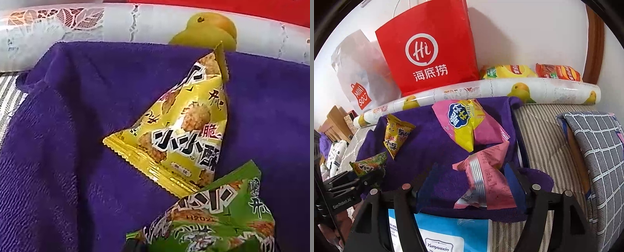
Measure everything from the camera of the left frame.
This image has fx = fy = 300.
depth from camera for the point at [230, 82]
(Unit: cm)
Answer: About 23 centimeters
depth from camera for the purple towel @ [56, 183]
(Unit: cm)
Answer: About 14 centimeters
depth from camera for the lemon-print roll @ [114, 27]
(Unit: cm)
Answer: About 21 centimeters
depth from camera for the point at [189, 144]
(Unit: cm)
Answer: About 16 centimeters
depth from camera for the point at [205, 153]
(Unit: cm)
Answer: About 16 centimeters
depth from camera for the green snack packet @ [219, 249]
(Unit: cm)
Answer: About 9 centimeters
